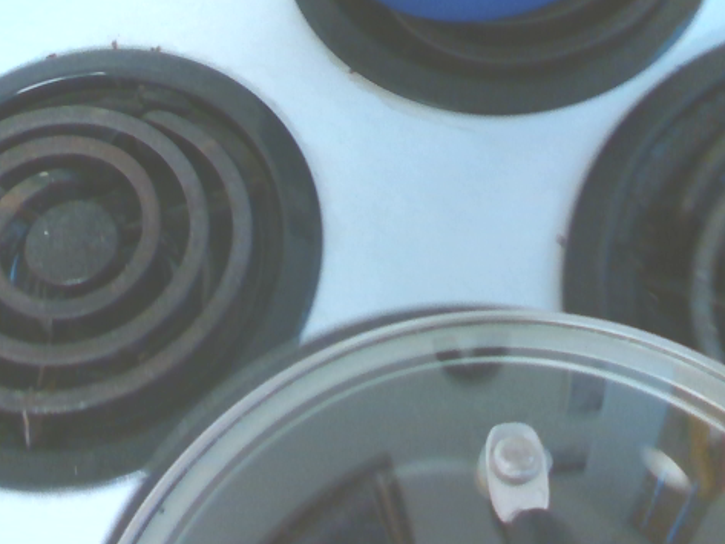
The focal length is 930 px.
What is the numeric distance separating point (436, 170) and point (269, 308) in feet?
0.28

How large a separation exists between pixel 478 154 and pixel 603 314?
8.3cm

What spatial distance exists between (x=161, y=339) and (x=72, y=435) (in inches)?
1.76

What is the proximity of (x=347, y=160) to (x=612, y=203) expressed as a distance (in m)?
0.10

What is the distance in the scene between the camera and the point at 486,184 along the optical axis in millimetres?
360

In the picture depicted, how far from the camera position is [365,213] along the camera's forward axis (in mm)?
359

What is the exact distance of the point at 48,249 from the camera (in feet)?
1.15

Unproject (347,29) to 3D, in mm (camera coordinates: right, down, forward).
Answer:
(-6, -99, 383)

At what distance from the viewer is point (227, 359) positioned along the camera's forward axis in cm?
33.3

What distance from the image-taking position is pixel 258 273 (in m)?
0.34

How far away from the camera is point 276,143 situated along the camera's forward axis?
368mm

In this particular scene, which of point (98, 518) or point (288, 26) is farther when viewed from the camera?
point (288, 26)

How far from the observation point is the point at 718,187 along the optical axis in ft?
1.11

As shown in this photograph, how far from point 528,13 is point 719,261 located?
0.394ft

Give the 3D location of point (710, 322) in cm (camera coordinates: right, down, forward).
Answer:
(11.7, 1.7, 31.6)

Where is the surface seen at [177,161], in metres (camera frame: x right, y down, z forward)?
(-0.072, -0.043, 0.362)

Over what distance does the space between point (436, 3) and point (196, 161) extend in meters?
0.11

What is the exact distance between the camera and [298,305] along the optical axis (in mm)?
341

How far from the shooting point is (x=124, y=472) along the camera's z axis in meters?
0.32
